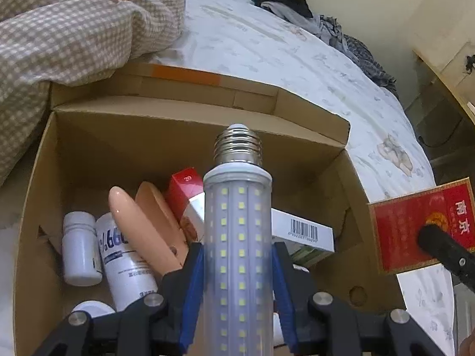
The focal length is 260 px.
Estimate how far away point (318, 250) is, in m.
0.23
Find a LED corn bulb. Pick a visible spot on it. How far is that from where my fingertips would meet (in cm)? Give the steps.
Where the fingertips would meet: pixel (237, 249), depth ≈ 13.1 cm
LED corn bulb: pixel (237, 265), depth ≈ 10.2 cm
Forward = object depth − fingertip depth = 10.2 − 13.1 = -2.9 cm
Right of the fingertips ≈ 0.0 cm
Down from the fingertips ≈ -0.1 cm
Straight-line distance = √(forward² + right² + down²) = √((-2.9)² + 0.0² + (-0.1)²) = 2.9 cm
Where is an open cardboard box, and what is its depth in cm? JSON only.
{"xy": [39, 180], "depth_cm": 13.0}
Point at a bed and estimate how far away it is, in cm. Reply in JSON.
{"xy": [279, 46], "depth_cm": 62.3}
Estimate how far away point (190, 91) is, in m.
0.35
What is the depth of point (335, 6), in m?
0.81
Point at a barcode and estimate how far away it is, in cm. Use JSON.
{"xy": [304, 231], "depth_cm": 23.5}
